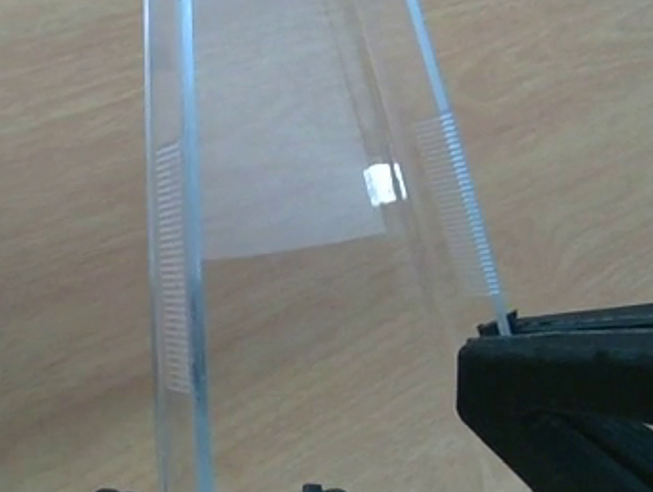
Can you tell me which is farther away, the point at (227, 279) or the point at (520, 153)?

Probably the point at (520, 153).

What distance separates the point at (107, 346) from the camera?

Maybe 0.320 meters.

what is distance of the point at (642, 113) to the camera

About 0.505 meters from the camera.

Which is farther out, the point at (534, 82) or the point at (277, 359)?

The point at (534, 82), I'd say.

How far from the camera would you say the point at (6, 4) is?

0.389 meters.

